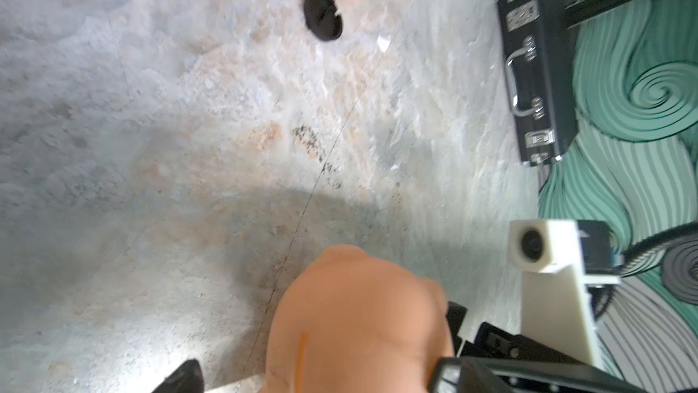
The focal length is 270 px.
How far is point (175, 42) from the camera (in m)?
0.152
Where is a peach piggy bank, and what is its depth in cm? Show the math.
Location: (358, 338)
Opposite edges: (267, 348), (452, 348)
Size in the image = 452 - 267 = 185 px
Actual size ≈ 9.1 cm
Depth = focal length · actual size / size in the image = 270 · 9.1 / 185 = 13.3 cm
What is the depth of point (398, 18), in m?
0.289
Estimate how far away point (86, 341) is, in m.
0.125
